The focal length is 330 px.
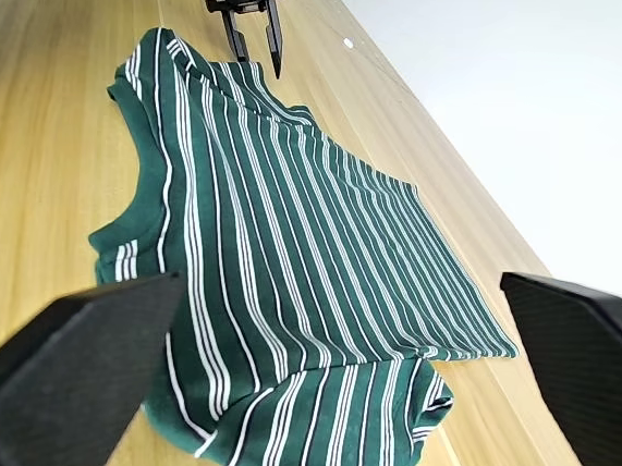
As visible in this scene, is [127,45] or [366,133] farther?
[366,133]

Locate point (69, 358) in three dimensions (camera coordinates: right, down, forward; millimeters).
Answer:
(-37, 19, 49)

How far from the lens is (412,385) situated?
0.796 ft

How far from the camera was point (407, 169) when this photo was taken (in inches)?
22.54

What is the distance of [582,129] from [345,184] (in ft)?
1.969

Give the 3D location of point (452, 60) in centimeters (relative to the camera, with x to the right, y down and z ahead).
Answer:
(33.7, -41.0, 81.7)

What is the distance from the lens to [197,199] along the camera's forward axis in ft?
0.760

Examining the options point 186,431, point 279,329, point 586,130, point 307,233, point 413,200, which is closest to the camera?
point 186,431

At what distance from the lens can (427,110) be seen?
2.837ft

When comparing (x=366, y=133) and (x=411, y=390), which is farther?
(x=366, y=133)

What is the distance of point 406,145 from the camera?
64.8 cm

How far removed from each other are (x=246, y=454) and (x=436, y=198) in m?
0.518

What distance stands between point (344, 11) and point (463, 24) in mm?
352

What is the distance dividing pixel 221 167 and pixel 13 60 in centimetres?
14.6

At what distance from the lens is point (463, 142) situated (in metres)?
0.813

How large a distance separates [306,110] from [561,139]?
0.592 m

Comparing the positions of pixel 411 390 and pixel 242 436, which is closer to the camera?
pixel 242 436

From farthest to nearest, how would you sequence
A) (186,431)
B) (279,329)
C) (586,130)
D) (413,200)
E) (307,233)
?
(586,130) > (413,200) > (307,233) > (279,329) > (186,431)

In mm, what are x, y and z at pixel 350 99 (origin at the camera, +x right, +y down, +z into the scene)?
(68, -230, 591)

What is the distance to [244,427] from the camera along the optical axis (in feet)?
0.520

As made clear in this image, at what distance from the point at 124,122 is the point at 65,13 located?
0.125 metres

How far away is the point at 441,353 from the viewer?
0.294 m

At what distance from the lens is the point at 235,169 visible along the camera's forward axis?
28.5 centimetres
